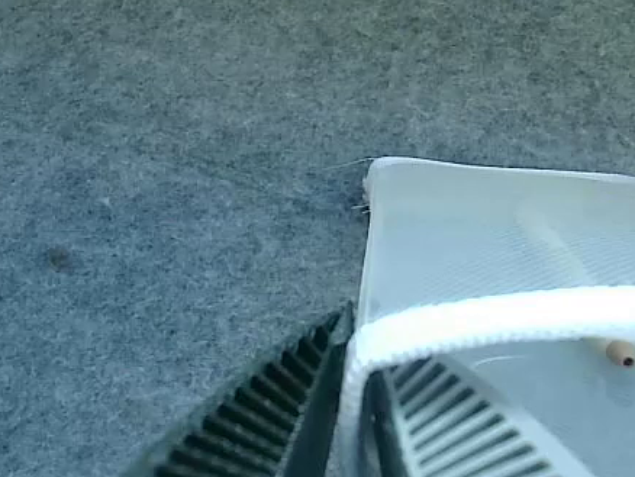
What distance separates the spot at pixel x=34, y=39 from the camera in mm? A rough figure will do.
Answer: About 351 millimetres
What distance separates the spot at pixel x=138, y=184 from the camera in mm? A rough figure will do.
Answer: About 312 millimetres
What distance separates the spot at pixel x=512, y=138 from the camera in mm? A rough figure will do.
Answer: About 302 millimetres
